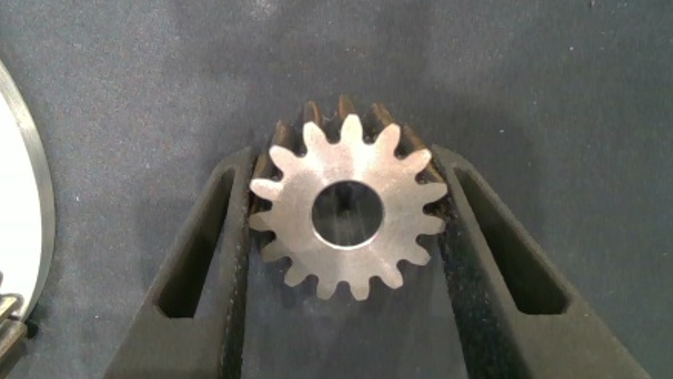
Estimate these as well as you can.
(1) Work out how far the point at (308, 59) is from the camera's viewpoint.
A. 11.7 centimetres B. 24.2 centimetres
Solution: A
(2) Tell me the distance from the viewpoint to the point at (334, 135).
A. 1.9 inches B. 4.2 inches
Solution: B
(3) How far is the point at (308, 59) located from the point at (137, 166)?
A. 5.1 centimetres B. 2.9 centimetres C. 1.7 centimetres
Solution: A
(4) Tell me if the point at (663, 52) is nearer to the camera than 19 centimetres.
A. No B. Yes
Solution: B
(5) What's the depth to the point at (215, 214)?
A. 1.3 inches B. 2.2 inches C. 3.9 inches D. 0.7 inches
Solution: C
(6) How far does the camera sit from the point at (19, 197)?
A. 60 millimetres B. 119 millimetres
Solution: B
